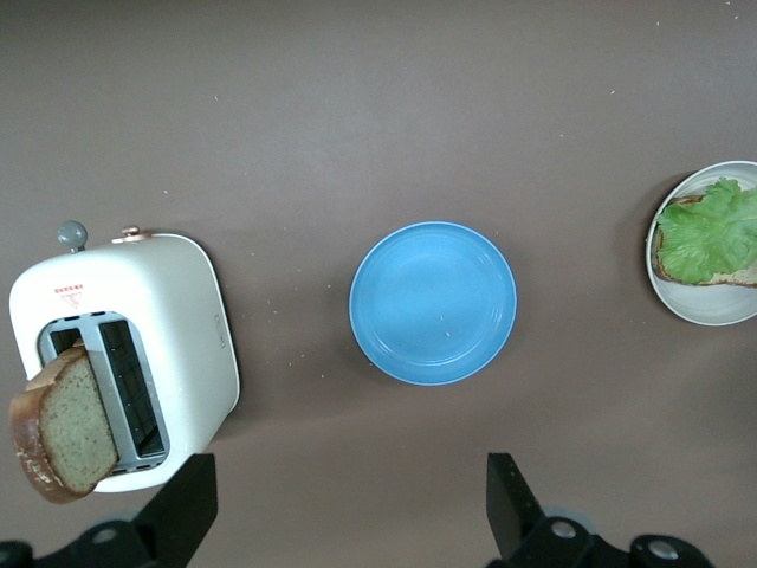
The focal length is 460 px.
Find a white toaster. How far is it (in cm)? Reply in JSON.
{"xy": [183, 333], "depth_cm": 42.1}
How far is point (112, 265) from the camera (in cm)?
38.3
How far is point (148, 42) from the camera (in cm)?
49.2
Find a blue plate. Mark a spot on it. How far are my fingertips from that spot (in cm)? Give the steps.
Where the fingertips would meet: at (353, 462), depth ≈ 16.4 cm
Blue plate: at (434, 303), depth ≈ 55.6 cm
Ahead = object depth - fingertip depth = 55.6 - 16.4 = 39.2 cm
Right of the fingertips ≈ 7.4 cm
Down from the fingertips ≈ -4.4 cm
Straight-line distance = sqrt(ahead^2 + right^2 + down^2) = sqrt(39.2^2 + 7.4^2 + (-4.4)^2) = 40.1 cm
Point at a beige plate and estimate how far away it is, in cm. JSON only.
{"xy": [709, 310], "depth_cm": 56.8}
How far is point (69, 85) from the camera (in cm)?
49.6
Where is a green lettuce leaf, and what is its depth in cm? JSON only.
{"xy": [712, 228], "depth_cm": 52.8}
